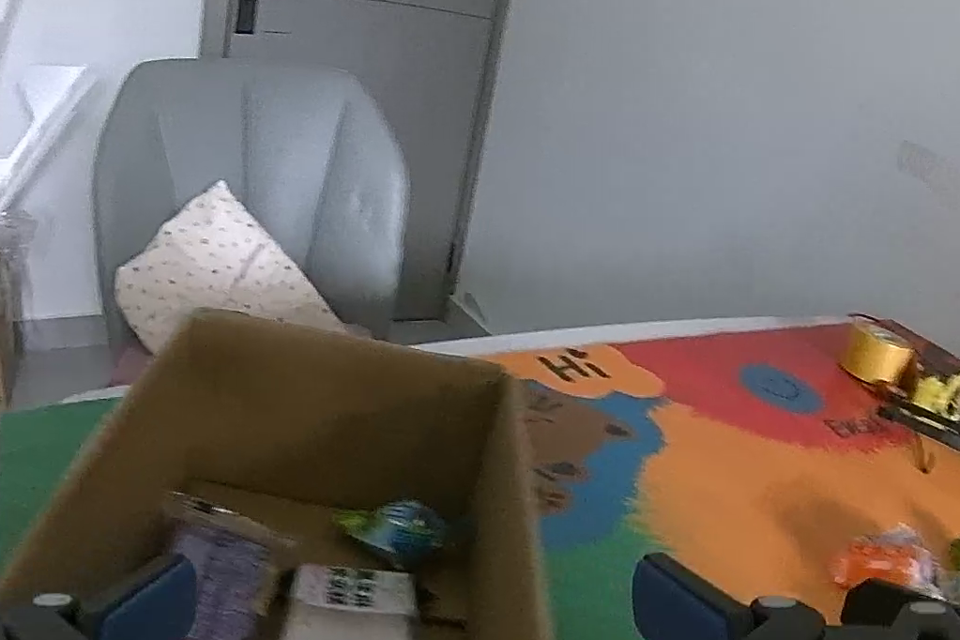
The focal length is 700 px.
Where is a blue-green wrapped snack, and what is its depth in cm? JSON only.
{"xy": [400, 527], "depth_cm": 31.2}
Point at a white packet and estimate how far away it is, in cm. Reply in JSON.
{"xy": [344, 616], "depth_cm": 26.4}
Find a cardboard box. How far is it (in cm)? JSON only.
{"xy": [328, 423], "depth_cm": 33.3}
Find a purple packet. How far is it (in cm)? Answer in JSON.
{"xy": [222, 611], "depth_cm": 25.2}
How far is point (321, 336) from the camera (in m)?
0.317
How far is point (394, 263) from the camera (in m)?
1.044
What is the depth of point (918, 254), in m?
0.916
